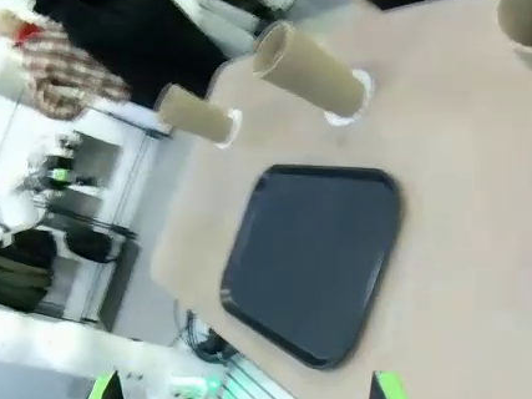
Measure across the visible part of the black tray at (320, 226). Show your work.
Actual size: about 26.2 cm
Edges: (276, 344), (341, 167)
Apparent size = sqrt((341 - 276)^2 + (344 - 167)^2) = 189 px
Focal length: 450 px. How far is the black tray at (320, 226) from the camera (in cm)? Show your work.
Depth = focal length * actual size / apparent size = 450 * 26.2 / 189 = 62.4 cm
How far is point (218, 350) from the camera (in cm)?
100.3
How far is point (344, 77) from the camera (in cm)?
58.8
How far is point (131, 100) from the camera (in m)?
2.168
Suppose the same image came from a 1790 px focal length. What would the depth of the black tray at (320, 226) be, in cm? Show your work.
Depth = focal length * actual size / apparent size = 1790 * 26.2 / 189 = 248.1 cm
